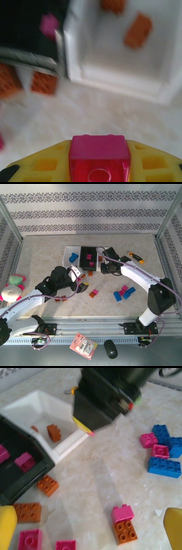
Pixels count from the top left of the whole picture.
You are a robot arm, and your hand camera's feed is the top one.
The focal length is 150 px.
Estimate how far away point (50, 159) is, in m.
0.070
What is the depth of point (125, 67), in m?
0.204
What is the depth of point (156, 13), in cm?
20.1
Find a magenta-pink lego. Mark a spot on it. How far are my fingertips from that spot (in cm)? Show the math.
Where the fingertips would meet: pixel (95, 148), depth ≈ 9.3 cm
Magenta-pink lego: pixel (99, 151), depth ≈ 7.5 cm
Ahead = object depth - fingertip depth = 7.5 - 9.3 = -1.8 cm
Right of the fingertips ≈ 0.2 cm
Down from the fingertips ≈ -0.5 cm
Distance = √(ahead² + right² + down²) = √((-1.8)² + 0.2² + (-0.5)²) = 1.9 cm
